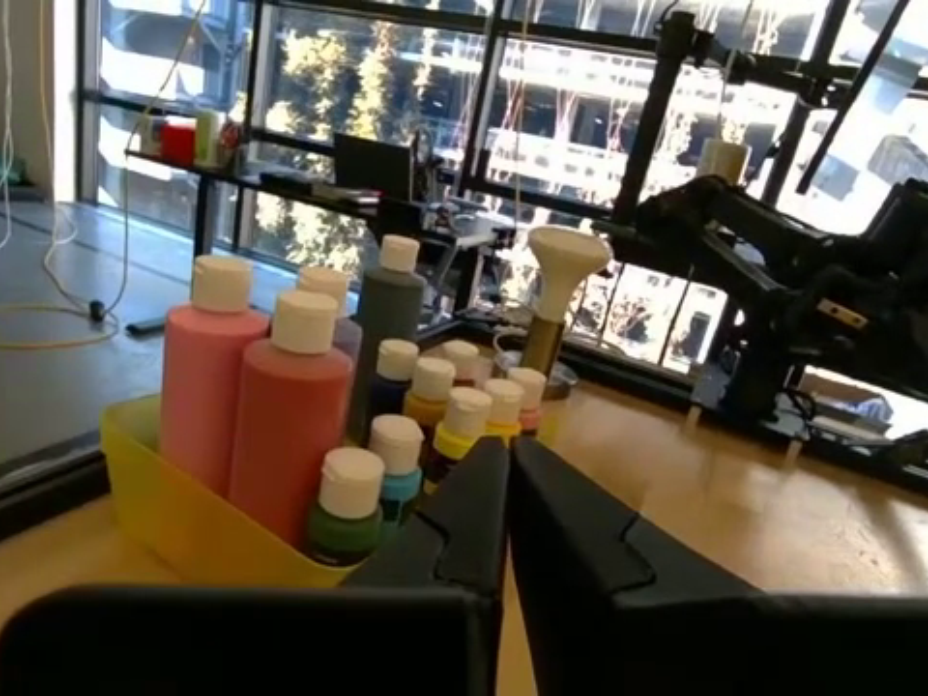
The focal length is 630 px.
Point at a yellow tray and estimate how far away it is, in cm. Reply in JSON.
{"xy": [221, 551], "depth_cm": 30.3}
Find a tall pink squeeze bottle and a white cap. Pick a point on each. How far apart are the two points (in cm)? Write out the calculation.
Tall pink squeeze bottle: at (213, 327), depth ≈ 30.2 cm
White cap: at (350, 486), depth ≈ 27.8 cm
Difference across the image ≈ 10.0 cm
Depth difference = 30.2 − 27.8 = 2.4 cm
Distance = √(difference across the image² + depth difference²) = √(10.0² + 2.4²) = 10.3 cm
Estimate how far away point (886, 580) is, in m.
0.466
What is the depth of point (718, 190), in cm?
76.6
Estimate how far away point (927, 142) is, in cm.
257.4
